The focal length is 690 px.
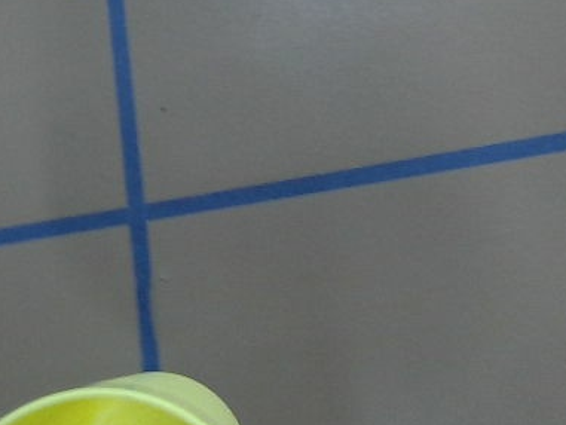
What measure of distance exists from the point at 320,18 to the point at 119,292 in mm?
190

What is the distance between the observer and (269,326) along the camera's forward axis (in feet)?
1.229

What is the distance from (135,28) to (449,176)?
194mm

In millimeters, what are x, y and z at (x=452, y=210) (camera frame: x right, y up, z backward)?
(90, 2, -379)

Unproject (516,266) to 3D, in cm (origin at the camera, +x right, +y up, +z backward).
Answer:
(12.1, -2.8, -37.7)

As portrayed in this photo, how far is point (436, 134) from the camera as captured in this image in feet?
1.252

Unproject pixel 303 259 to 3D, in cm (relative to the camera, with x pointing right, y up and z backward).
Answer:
(1.1, -2.5, -37.7)

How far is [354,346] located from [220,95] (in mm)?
155

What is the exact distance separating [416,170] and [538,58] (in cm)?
9.0

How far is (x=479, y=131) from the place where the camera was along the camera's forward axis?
1.252 feet

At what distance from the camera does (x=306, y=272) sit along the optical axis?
377 millimetres

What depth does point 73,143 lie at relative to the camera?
1.252 ft

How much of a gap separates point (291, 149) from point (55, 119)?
0.137m

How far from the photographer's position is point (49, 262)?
0.377 meters

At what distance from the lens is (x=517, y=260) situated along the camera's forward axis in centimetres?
37.7

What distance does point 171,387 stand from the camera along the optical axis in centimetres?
22.8

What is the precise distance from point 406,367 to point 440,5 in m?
0.198

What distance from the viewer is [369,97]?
38.3cm
